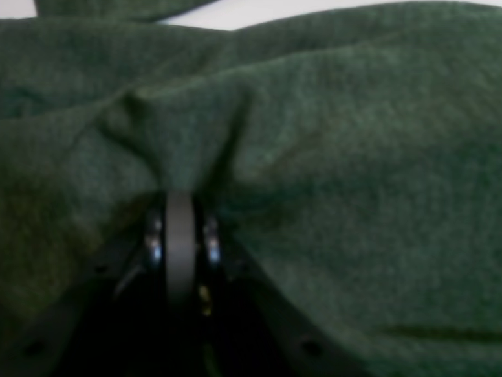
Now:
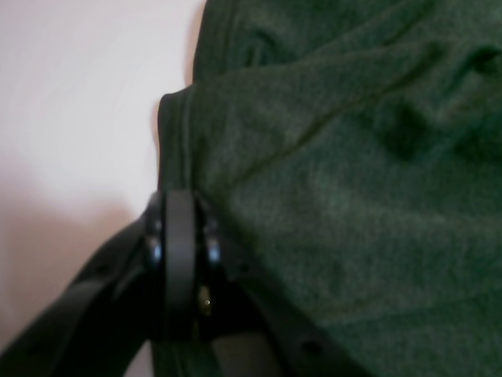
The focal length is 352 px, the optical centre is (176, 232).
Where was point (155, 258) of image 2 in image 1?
on the gripper
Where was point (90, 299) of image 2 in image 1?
on the gripper
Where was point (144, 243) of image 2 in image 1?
on the gripper
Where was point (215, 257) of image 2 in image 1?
on the gripper
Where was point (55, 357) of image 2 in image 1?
on the gripper
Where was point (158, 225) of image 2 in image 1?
on the gripper
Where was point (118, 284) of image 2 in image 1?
on the gripper
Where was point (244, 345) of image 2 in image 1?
on the gripper
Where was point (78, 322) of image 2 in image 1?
on the gripper
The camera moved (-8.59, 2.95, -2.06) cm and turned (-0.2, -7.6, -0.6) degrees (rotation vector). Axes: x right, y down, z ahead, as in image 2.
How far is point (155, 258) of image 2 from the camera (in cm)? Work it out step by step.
Same point in image 1: it moves with the camera, so can't triangulate
Estimated depth ≈ 9.9 cm
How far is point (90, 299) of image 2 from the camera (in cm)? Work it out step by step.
Same point in image 1: it moves with the camera, so can't triangulate
Estimated depth ≈ 7.6 cm
